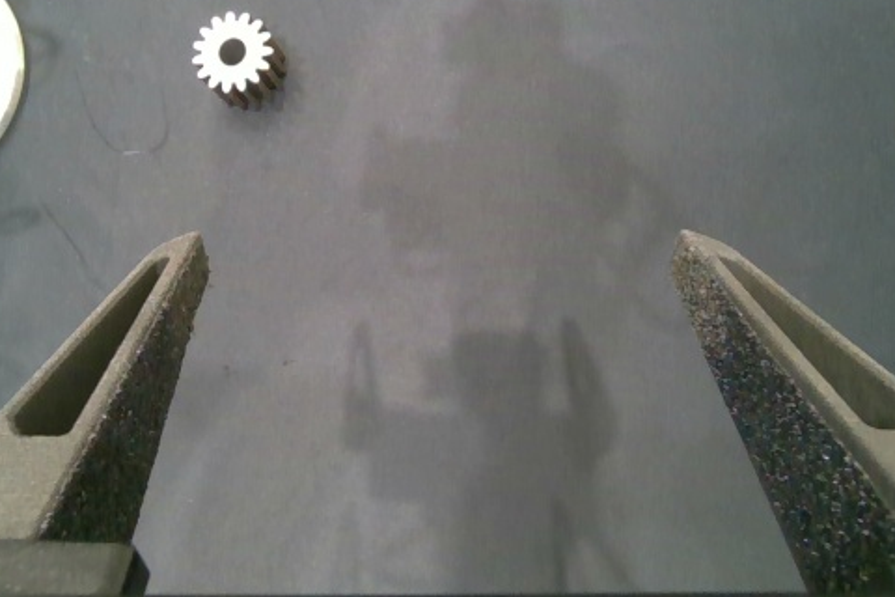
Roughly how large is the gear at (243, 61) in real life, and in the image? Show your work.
True size ≈ 4.4 cm
Opposite edges: (206, 29), (275, 89)
Size in the image = √((275 - 206)² + (89 - 29)²) = 91 px
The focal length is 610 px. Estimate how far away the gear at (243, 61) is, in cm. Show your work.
Depth = focal length × true size / size in the image = 610 × 4.4 / 91 = 29.5 cm
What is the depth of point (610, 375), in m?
0.295
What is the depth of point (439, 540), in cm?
30.1
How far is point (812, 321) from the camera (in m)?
0.095
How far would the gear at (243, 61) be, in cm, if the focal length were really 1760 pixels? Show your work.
Depth = focal length × true size / size in the image = 1760 × 4.4 / 91 = 85.1 cm
